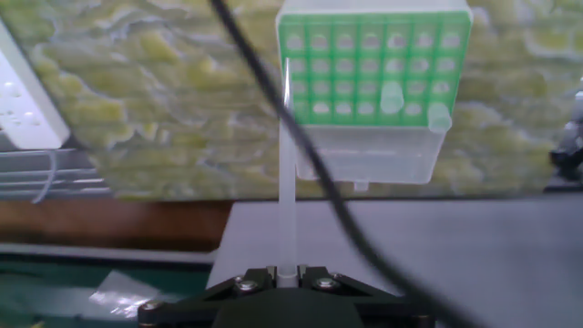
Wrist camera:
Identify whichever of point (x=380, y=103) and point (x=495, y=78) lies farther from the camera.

point (x=495, y=78)

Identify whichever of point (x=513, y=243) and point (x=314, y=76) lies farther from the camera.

point (x=513, y=243)

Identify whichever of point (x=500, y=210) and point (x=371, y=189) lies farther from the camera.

point (x=500, y=210)

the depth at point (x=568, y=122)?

44.4cm

